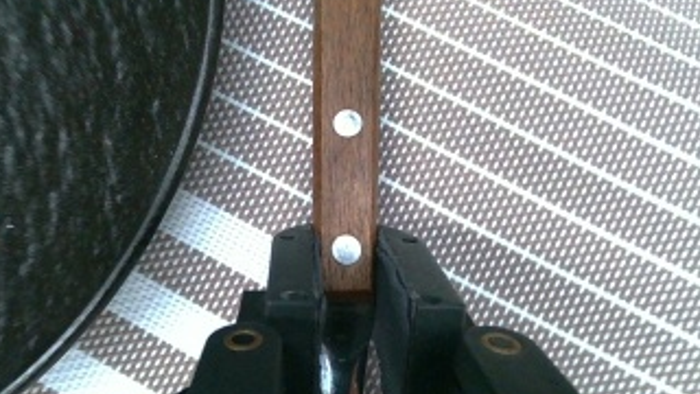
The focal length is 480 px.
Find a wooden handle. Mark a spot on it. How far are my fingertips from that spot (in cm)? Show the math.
Where the fingertips would meet: at (334, 257), depth: about 11.2 cm
Wooden handle: at (353, 178), depth: about 8.8 cm
Ahead = object depth - fingertip depth = 8.8 - 11.2 = -2.4 cm
Right of the fingertips: about 0.2 cm
Down from the fingertips: about -1.6 cm
Straight-line distance = sqrt(ahead^2 + right^2 + down^2) = sqrt((-2.4)^2 + 0.2^2 + (-1.6)^2) = 2.9 cm
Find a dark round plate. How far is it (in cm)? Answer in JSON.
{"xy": [22, 75], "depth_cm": 11.1}
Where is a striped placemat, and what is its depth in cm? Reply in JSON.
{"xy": [572, 86], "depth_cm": 11.8}
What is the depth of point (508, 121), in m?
0.12
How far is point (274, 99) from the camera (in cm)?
12.0
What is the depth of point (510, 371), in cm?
6.0
